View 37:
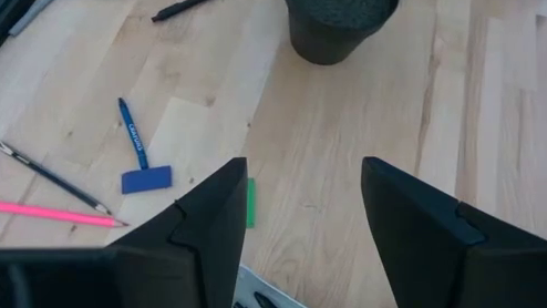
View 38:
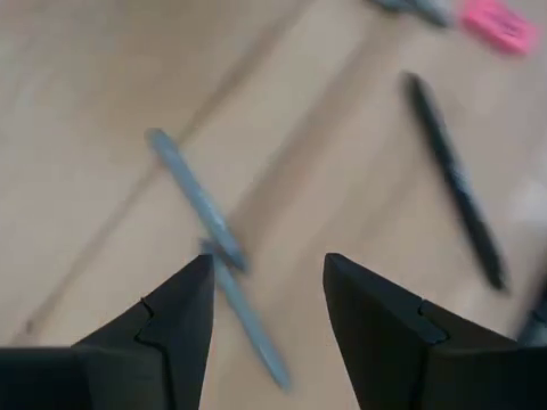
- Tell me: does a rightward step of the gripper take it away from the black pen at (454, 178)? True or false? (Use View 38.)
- False.
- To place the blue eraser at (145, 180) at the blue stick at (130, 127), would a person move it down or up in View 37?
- Up.
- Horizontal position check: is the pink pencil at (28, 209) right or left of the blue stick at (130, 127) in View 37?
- Left.
